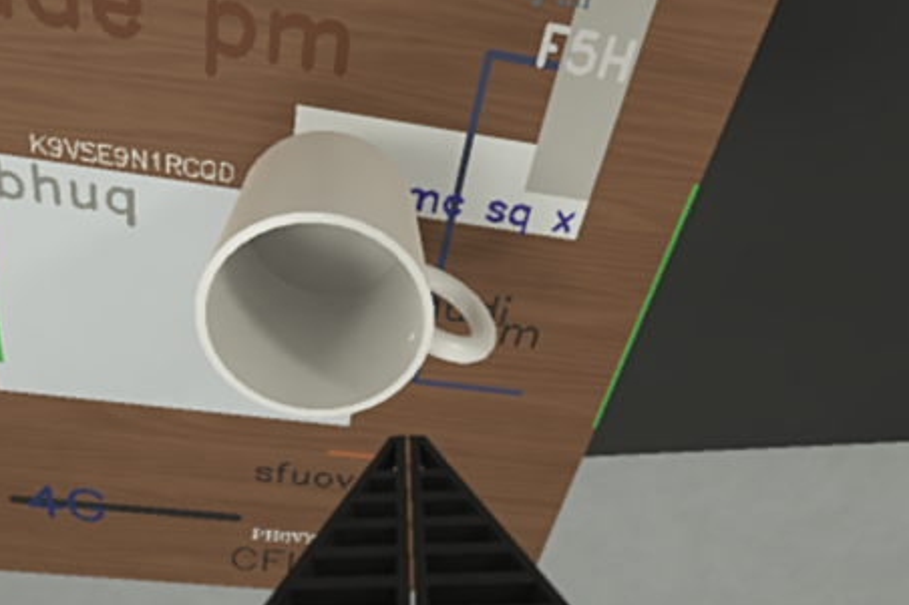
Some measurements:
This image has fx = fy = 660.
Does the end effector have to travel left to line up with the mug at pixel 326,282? Yes.
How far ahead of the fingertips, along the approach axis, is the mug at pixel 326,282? 15.5 centimeters.
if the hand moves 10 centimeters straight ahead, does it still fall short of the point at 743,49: Yes.
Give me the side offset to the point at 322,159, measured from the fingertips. 3.0 centimeters left.
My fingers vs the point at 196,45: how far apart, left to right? 8.1 centimeters left.
